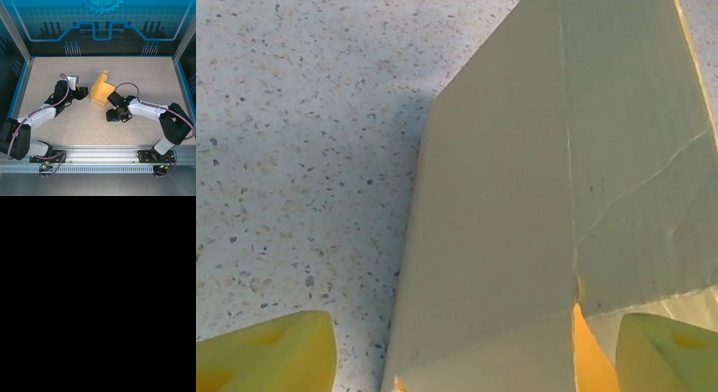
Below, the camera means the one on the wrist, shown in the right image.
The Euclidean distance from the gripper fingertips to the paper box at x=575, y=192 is 6.7 cm.
